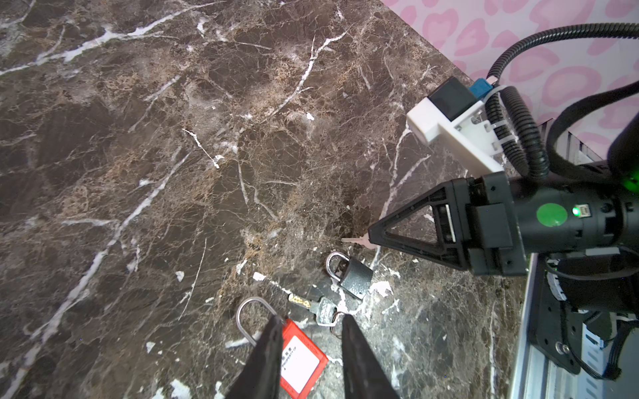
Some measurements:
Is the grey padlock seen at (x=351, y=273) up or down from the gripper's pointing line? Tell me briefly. Move down.
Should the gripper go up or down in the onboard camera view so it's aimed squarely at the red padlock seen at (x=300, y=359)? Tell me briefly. Down, toward the red padlock seen at (x=300, y=359).
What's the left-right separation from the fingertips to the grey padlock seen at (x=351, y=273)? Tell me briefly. 44 mm right, roughly.
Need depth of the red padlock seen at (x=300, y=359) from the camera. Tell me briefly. 186 mm, roughly.
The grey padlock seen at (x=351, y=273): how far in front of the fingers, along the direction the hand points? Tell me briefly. Still 111 mm.
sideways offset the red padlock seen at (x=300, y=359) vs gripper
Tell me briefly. Something like 7 mm left.
